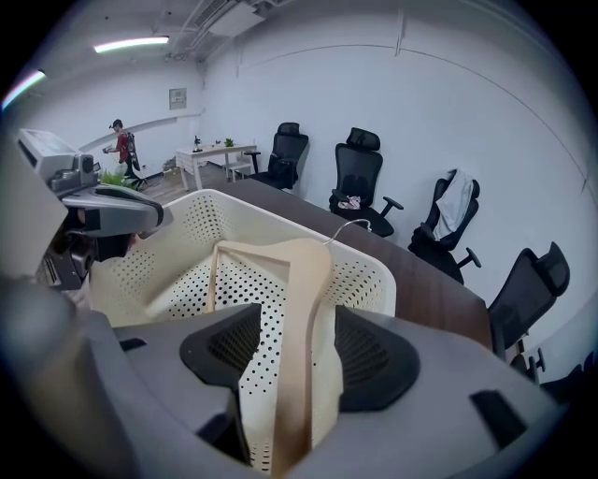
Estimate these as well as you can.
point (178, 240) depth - 0.8 feet
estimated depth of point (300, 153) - 5.3 feet
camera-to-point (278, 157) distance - 5.6 feet
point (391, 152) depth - 3.7 feet
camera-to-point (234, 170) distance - 6.7 feet
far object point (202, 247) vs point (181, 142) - point (181, 142)
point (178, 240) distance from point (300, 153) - 5.7 feet
